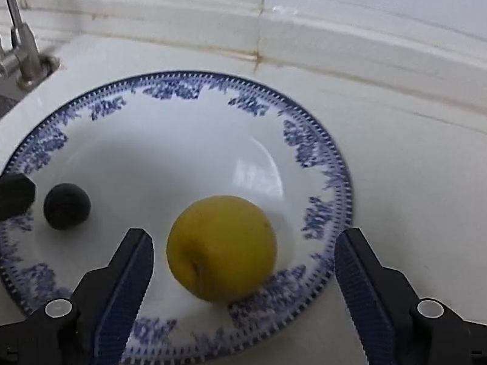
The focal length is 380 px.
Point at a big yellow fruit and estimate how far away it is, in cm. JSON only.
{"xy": [220, 247], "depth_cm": 14.7}
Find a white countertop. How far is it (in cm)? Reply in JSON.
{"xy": [421, 178], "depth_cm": 23.2}
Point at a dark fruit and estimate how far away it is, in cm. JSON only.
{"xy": [67, 204], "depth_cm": 18.6}
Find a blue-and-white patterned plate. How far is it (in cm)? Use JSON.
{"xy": [317, 152], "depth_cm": 23.3}
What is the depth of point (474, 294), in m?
0.166
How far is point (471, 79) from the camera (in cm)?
27.6
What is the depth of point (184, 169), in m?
0.230
